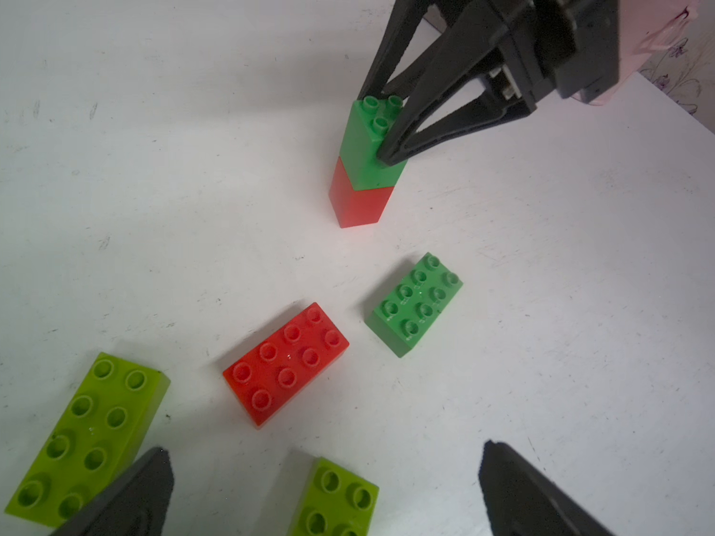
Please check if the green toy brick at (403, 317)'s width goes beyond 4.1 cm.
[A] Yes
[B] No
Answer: B
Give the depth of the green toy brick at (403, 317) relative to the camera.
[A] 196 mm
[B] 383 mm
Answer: A
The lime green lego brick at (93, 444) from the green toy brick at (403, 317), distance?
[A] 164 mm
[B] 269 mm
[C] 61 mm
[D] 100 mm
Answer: A
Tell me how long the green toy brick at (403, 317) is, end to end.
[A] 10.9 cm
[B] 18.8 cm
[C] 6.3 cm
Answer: C
